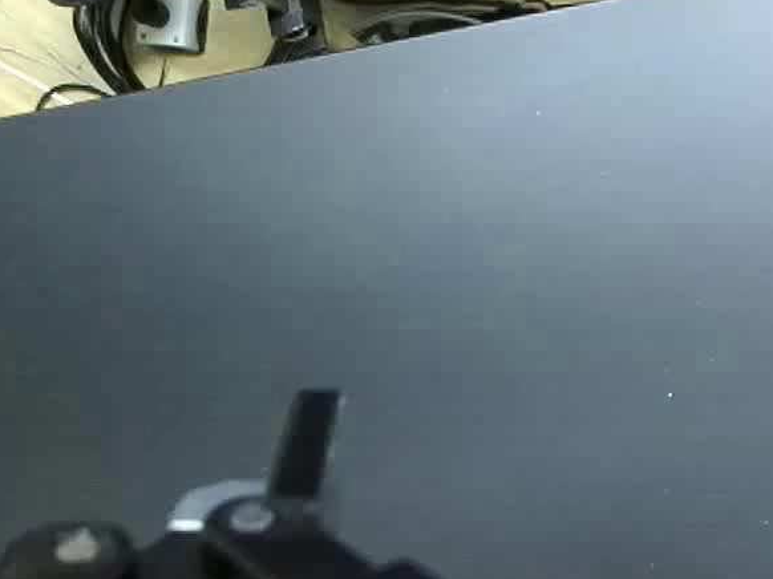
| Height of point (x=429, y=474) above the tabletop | 0.0 cm |
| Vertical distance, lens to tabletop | 53.9 cm |
